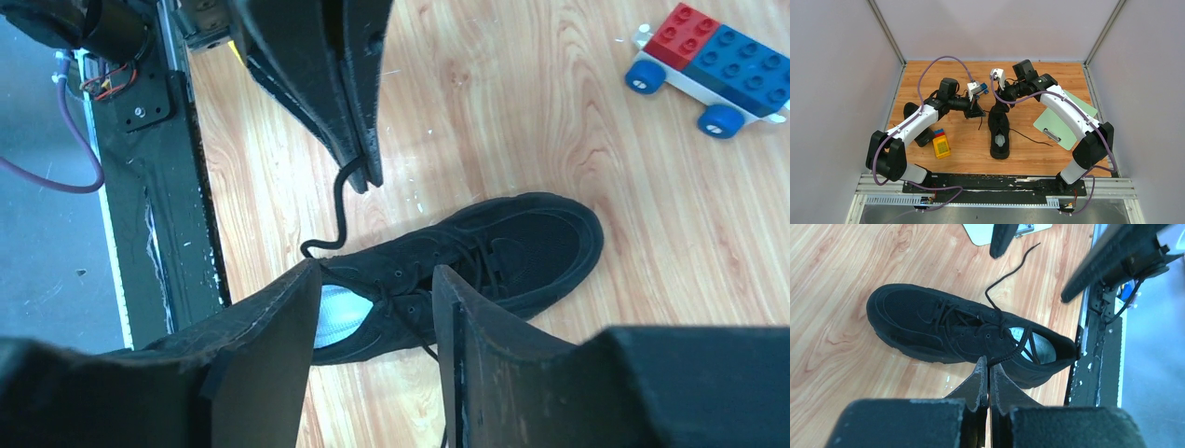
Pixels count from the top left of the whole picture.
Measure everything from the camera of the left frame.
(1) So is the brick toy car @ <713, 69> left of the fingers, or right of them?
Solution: right
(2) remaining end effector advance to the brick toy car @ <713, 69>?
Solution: ~17.9 centimeters
